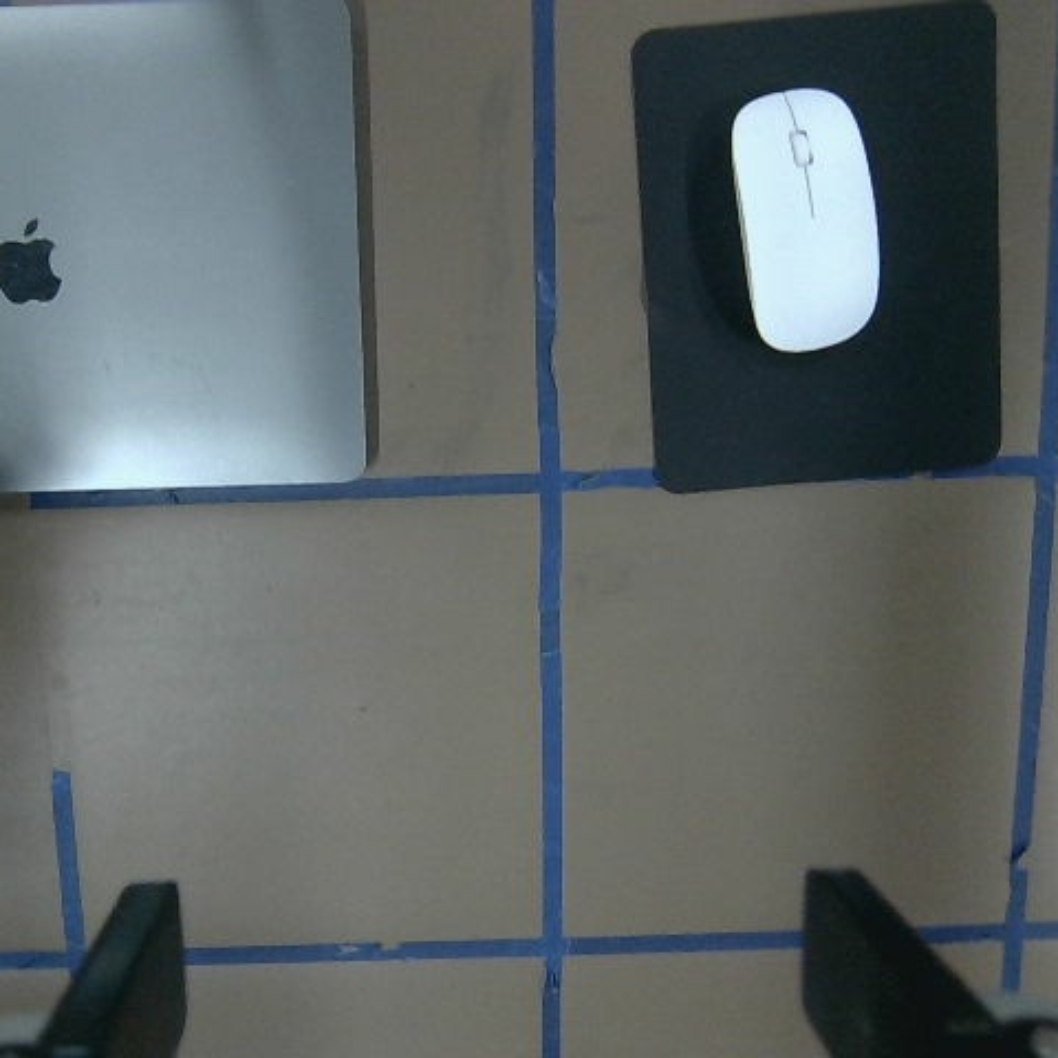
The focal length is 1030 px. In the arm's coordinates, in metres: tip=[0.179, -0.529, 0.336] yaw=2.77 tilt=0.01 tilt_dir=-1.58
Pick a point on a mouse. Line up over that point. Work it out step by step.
Mouse: at (805, 192)
Spot straight below the gripper: (440, 579)
Offset right in the image ≈ 0.161 m
Offset up in the image ≈ 0.172 m
Image right, in the arm's axes = (cos(yaw), sin(yaw)) = (cos(2.77), sin(2.77)) = (-0.932, 0.363)
Image up, in the arm's axes = (-sin(yaw), cos(yaw)) = (-0.363, -0.932)
Move = offset right × image right + offset up × image up = 0.161 × (-0.932, 0.363) + 0.172 × (-0.363, -0.932) = (-0.212, -0.102) m
New position = tip + move = (0.179, -0.529) + (-0.212, -0.102) = (-0.033, -0.631) m
Distance to move = √((-0.212)² + (-0.102)²) = 0.235 m
Lined up to begin with (within 0.02 m)? 0.235 ≥ 0.02, so no
